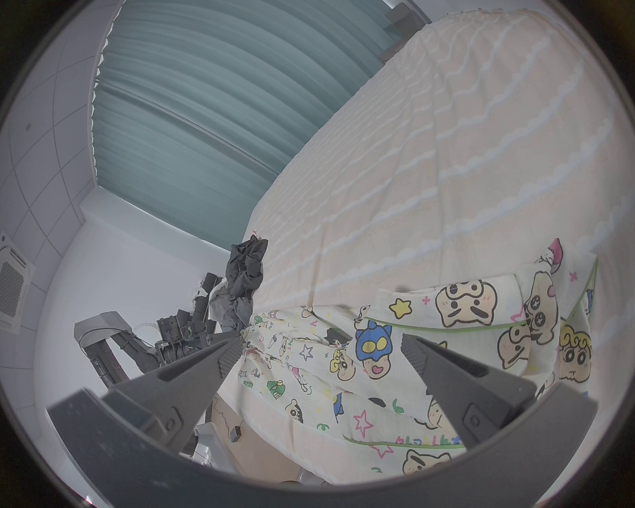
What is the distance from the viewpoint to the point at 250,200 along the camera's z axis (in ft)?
5.989

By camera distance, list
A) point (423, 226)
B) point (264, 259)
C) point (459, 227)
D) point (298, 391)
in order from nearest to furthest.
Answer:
point (459, 227) → point (423, 226) → point (298, 391) → point (264, 259)

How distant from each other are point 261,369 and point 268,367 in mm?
16

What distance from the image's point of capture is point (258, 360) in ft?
1.115

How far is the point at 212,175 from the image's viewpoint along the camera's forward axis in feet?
5.008

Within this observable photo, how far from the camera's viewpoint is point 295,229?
52.5cm

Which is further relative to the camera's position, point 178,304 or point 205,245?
point 205,245

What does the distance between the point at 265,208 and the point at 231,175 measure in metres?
0.822

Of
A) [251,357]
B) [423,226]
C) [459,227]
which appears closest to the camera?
[459,227]

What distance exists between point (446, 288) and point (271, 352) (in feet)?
1.102

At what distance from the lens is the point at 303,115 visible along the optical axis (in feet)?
3.786

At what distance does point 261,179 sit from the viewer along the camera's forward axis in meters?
1.611

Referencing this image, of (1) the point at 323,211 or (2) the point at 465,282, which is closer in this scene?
(2) the point at 465,282

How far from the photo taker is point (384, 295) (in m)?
0.177

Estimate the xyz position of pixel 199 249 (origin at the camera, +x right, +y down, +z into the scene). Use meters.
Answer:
(-1.727, -0.059, 2.234)

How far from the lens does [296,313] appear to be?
0.286 metres

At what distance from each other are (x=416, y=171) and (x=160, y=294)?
2837 millimetres

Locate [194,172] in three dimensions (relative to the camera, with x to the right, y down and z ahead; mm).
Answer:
(-1300, -860, 1480)

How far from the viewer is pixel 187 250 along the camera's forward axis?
6.885 ft

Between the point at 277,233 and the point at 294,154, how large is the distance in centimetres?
112.6

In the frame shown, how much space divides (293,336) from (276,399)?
0.115 meters

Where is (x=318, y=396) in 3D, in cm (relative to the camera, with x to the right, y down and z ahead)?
(0.2, 19.6, 19.6)

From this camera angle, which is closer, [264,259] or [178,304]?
[264,259]
